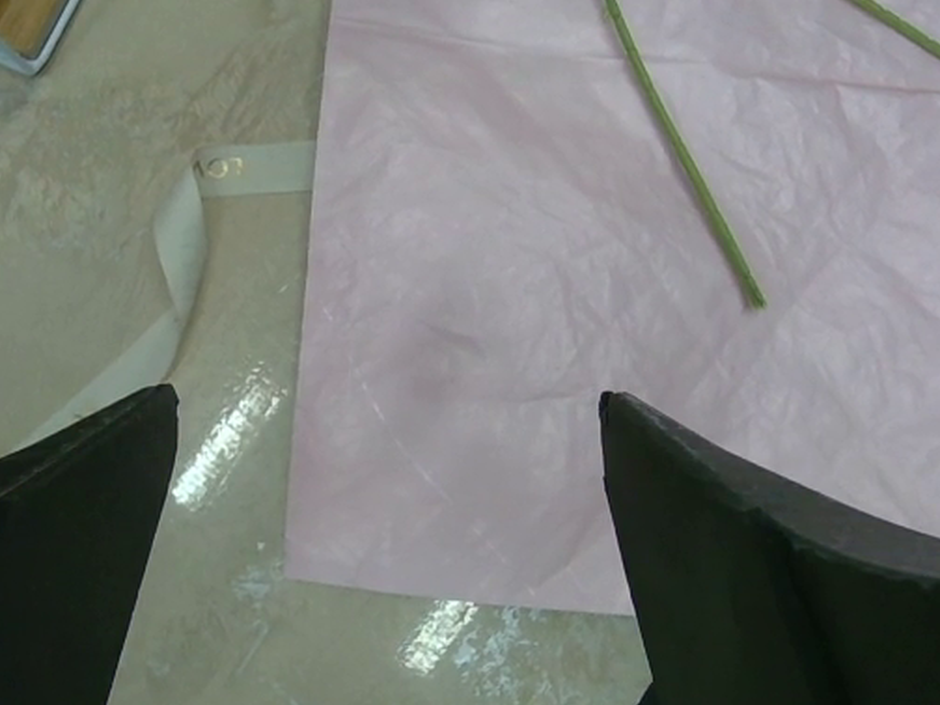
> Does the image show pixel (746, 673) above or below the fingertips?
below
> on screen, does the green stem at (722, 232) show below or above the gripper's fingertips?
above
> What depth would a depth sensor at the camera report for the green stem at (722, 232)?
~0.359m
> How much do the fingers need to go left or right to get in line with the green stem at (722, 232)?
right 0.156m
